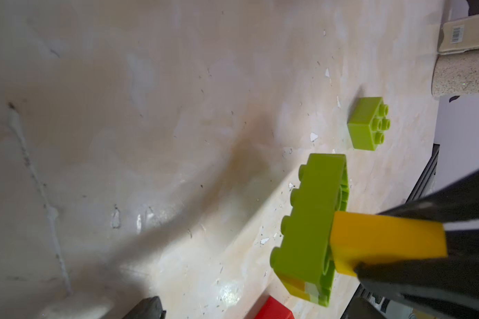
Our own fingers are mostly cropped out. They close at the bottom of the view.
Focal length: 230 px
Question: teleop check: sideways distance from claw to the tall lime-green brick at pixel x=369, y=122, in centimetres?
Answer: 9.8 centimetres right, approximately.

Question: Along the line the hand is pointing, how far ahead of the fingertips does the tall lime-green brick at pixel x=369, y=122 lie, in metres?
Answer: The tall lime-green brick at pixel x=369, y=122 is 0.130 metres ahead.

